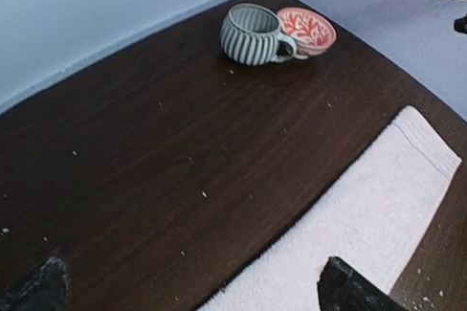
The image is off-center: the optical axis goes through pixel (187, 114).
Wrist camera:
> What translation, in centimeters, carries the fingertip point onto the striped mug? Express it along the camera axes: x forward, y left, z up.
(38.9, -10.0, 16.7)
